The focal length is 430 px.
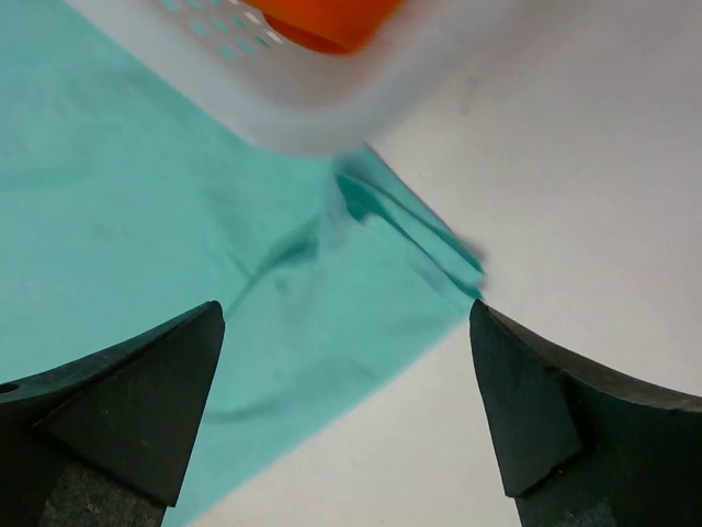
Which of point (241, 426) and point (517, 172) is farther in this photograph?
point (241, 426)

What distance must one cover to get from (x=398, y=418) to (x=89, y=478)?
0.813 feet

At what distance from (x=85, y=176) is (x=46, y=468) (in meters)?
0.21

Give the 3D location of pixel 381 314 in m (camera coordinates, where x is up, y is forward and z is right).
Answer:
(-0.033, 0.266, 0.013)

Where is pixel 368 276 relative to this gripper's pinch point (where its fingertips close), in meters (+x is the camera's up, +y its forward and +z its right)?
(0.010, 0.107, 0.010)

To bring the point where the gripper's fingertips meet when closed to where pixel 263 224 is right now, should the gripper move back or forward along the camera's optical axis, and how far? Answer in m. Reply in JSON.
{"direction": "forward", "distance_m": 0.096}

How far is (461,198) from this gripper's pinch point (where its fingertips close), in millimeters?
116

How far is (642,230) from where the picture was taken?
23.6 cm

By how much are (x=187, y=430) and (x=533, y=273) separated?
202mm

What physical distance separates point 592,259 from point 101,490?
9.80 inches

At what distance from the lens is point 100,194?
0.795 ft

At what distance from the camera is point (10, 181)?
0.793ft

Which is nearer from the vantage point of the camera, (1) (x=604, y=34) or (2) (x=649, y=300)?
(1) (x=604, y=34)

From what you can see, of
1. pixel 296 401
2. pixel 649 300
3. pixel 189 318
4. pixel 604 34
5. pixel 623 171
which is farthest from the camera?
pixel 296 401

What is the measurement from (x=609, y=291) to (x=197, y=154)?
9.73 inches

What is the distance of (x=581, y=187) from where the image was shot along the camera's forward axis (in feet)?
0.75

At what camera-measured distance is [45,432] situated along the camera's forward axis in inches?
2.64

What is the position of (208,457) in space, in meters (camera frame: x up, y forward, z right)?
(-0.150, 0.328, -0.116)

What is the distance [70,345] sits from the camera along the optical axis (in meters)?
0.29

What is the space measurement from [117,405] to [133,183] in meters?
0.18

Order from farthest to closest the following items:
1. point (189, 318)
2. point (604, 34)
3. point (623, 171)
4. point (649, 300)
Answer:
1. point (649, 300)
2. point (623, 171)
3. point (604, 34)
4. point (189, 318)

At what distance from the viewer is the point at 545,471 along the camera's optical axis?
0.292ft

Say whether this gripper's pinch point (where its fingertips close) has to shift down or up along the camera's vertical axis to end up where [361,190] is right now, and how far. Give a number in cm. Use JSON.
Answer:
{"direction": "up", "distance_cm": 5.7}

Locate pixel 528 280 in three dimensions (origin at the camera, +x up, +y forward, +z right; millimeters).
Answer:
(-11, 252, 99)

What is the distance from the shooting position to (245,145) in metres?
0.23

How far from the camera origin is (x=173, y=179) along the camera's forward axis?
0.775 ft

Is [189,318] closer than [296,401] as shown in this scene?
Yes
